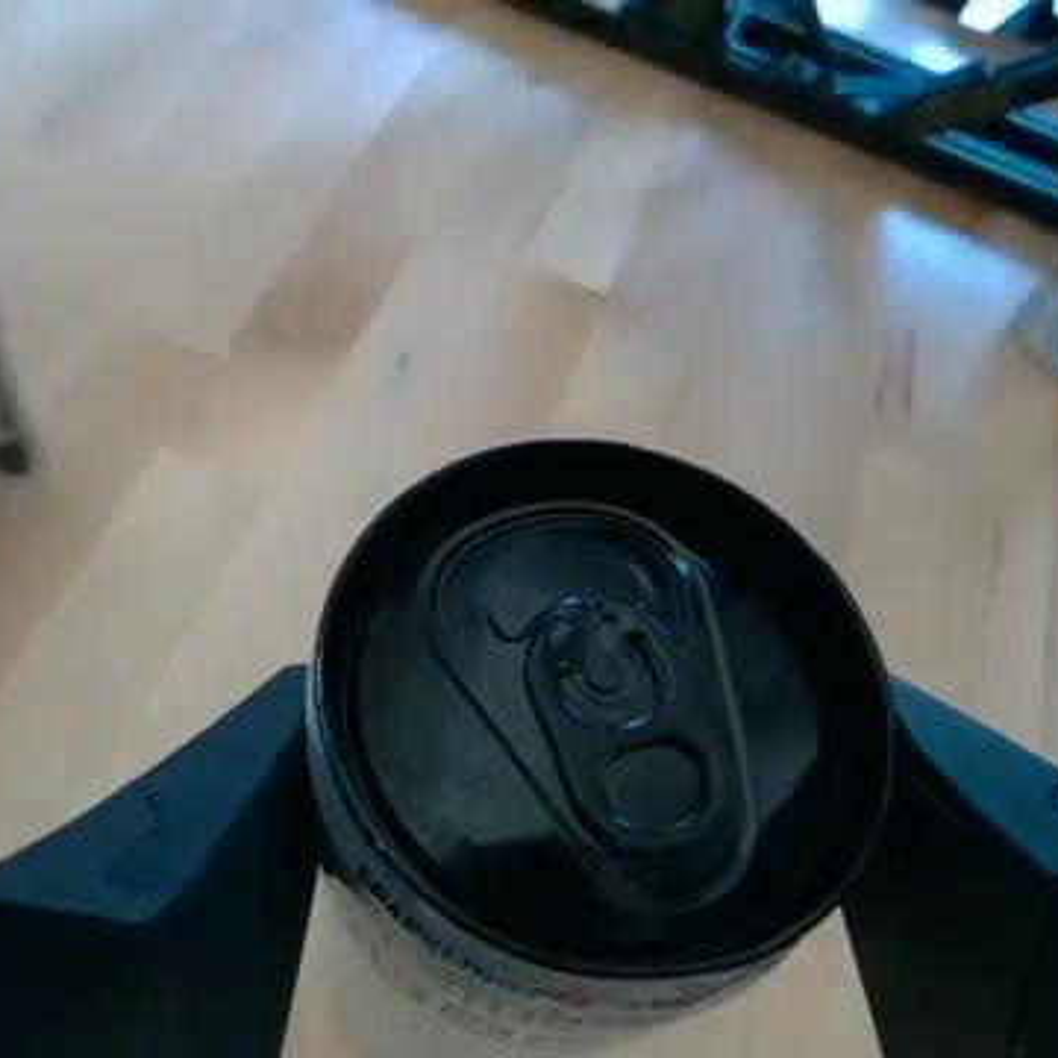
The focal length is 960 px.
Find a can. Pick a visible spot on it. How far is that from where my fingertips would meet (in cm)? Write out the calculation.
Where the fingertips would meet: at (537, 706), depth: about 11.0 cm
Can: at (601, 706), depth: about 8.5 cm
Ahead = object depth - fingertip depth = 8.5 - 11.0 = -2.5 cm
Right of the fingertips: about 0.3 cm
Down from the fingertips: about -0.4 cm
Distance = sqrt(ahead^2 + right^2 + down^2) = sqrt((-2.5)^2 + 0.3^2 + (-0.4)^2) = 2.5 cm
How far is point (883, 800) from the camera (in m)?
0.077
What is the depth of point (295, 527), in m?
0.376
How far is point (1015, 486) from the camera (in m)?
0.451
